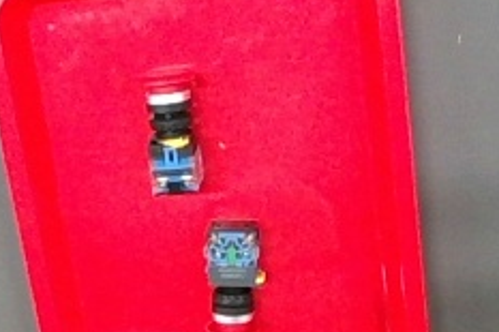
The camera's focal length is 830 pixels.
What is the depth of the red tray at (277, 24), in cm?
55.5
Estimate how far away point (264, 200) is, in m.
0.57
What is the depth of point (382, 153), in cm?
55.1
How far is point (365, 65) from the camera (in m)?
0.55
